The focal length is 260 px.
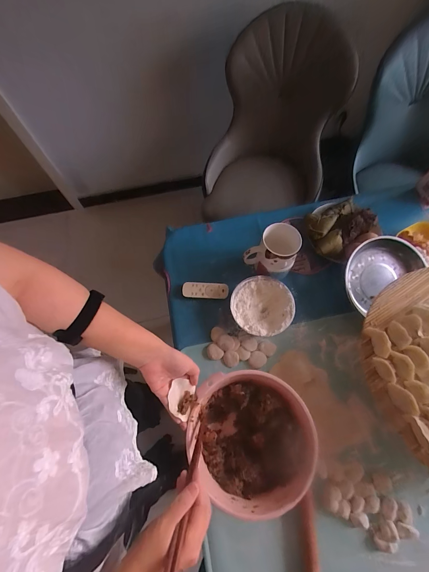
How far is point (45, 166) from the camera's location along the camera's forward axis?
138.3 centimetres

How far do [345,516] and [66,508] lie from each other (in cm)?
47.9

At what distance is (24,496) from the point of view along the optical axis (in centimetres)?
17.7

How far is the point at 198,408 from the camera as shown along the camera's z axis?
0.46 meters

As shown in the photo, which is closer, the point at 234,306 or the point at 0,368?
the point at 0,368

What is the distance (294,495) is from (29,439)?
0.41 meters

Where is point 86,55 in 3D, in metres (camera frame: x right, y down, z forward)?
(-0.314, -0.567, 0.637)

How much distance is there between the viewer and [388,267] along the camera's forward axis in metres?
0.63

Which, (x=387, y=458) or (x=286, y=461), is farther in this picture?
(x=387, y=458)

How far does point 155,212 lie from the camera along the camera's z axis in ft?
5.43

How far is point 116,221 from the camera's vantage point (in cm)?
171.5

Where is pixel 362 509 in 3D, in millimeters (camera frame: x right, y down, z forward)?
(260, 394, 456)

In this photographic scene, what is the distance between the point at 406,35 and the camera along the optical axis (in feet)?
2.75

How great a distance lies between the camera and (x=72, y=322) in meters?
0.35

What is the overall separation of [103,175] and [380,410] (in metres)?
1.48

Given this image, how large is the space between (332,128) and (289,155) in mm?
546

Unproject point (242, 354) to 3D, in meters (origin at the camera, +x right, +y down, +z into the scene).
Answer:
(0.062, 0.150, 0.567)

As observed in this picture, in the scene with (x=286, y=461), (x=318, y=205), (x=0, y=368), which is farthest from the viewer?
(x=318, y=205)

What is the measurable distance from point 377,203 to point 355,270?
0.27 metres

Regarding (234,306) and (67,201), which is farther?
(67,201)

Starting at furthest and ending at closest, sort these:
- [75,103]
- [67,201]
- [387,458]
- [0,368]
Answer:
[67,201], [75,103], [387,458], [0,368]

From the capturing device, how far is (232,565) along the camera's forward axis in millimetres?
441

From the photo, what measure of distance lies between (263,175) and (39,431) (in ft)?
3.81
